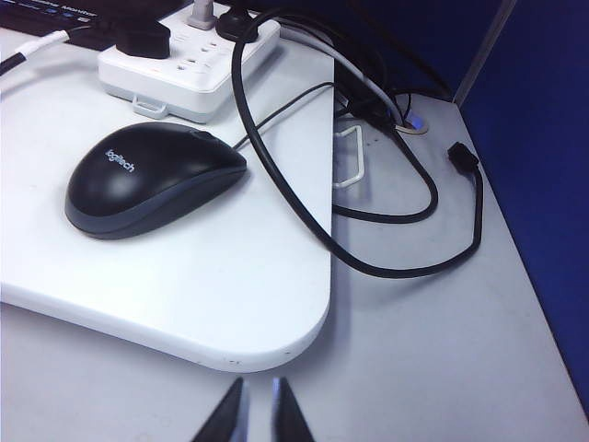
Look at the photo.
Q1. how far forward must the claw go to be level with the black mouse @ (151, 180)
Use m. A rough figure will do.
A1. 0.13 m

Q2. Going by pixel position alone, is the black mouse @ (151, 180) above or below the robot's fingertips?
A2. Above

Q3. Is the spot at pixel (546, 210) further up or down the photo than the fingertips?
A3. Up

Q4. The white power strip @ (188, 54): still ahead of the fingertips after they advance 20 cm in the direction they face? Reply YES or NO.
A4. YES

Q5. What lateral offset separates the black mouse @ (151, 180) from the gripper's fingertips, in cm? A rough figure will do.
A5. 7 cm to the left

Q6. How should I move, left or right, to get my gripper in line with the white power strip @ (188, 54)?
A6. Left

